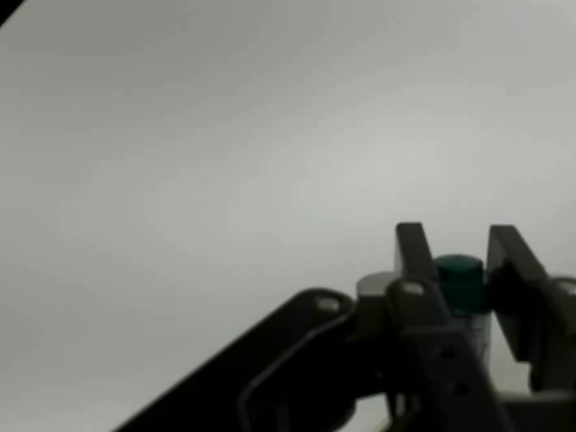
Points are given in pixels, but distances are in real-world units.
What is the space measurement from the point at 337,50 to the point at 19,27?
188 millimetres

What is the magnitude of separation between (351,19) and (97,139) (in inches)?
6.17

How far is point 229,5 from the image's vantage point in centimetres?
34.2

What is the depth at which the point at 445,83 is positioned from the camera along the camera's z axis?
314 mm

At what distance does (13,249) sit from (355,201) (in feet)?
0.61

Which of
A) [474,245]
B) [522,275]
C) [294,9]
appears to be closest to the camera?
[522,275]

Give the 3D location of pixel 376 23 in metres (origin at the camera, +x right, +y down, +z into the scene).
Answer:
(0.050, -0.108, 0.325)

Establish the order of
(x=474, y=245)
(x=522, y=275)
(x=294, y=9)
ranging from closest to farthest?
1. (x=522, y=275)
2. (x=474, y=245)
3. (x=294, y=9)

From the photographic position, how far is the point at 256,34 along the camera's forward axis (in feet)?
1.10

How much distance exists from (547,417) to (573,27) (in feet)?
0.92

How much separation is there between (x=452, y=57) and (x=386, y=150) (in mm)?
64

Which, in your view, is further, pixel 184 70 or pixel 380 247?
pixel 184 70

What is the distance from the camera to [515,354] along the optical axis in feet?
0.46

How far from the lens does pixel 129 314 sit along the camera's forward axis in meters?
0.32

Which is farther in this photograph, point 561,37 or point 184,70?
point 184,70

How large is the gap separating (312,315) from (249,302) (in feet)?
0.66

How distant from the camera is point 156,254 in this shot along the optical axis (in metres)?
0.33

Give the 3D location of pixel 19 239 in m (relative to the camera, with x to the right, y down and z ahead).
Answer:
(-0.144, 0.013, 0.341)

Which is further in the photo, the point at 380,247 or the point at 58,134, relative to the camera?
the point at 58,134

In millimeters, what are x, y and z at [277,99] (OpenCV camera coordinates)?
(-5, -64, 328)

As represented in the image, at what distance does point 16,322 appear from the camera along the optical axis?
33.4cm

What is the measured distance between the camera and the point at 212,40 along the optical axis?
0.34 metres

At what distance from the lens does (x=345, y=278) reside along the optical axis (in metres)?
0.31
